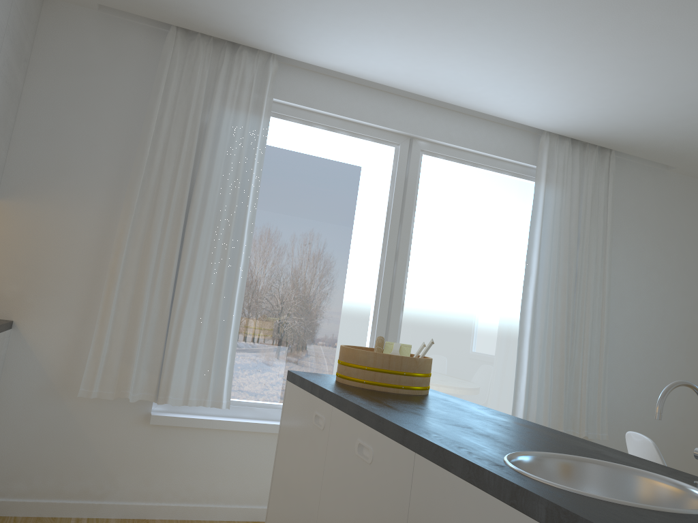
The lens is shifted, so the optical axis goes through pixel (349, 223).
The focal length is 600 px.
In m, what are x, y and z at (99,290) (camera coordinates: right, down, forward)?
(-1.35, 0.36, 3.26)

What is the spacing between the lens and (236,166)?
3.51m

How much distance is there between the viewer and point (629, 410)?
4.43 metres

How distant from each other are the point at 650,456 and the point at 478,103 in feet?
7.76

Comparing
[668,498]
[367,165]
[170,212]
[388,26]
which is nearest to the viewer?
[668,498]

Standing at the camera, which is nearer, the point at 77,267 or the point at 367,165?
the point at 77,267

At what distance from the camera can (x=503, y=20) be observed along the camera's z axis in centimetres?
290

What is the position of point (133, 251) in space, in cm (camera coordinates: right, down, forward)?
(-117, 15, 328)

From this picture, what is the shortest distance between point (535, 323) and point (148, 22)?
3146 mm

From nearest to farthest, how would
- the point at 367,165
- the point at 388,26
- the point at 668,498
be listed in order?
the point at 668,498, the point at 388,26, the point at 367,165

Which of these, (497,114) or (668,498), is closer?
(668,498)

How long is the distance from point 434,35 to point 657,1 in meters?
1.04

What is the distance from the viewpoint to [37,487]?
121 inches

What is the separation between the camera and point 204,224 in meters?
3.39

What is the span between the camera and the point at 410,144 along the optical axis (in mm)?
4131

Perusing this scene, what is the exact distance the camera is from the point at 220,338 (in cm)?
340

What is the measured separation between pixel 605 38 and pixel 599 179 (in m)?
1.78

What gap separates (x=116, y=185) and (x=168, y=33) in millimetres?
921

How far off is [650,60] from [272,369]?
8.85 ft

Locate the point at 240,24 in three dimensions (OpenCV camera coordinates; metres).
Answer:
(-0.60, -1.10, 3.33)

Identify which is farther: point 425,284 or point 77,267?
point 425,284

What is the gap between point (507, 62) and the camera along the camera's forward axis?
3335mm

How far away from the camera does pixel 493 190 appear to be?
432 centimetres
